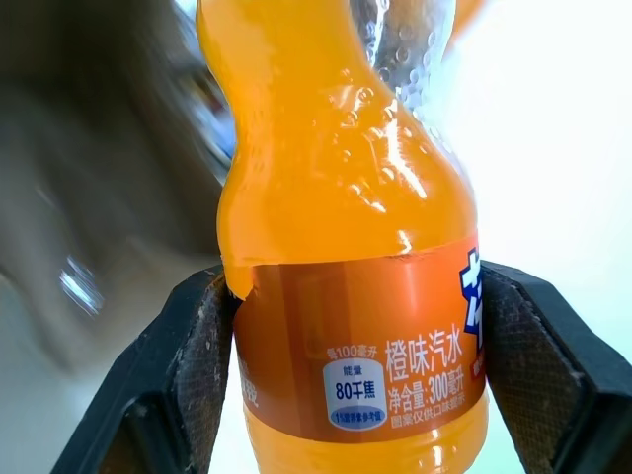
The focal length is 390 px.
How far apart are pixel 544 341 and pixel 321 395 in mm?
40

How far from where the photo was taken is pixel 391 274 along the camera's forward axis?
0.225 ft

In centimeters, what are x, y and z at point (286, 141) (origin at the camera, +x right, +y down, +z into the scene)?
(-0.5, -1.8, 7.6)

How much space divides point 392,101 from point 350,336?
4.6 centimetres

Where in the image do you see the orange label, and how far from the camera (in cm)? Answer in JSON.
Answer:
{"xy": [365, 335], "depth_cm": 6.9}

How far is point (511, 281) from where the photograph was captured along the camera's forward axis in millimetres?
77

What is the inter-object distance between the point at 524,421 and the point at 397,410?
2.4 centimetres

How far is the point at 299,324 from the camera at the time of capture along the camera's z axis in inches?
2.82

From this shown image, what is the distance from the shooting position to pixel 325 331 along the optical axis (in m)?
0.070

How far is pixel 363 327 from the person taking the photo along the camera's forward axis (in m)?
0.069

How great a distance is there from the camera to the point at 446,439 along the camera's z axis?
7.7cm

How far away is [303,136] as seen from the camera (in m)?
0.074

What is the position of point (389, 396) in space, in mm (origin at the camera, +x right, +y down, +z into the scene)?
(14, 29, 70)

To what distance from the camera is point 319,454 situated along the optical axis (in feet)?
0.244

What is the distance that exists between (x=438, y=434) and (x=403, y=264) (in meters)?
0.035
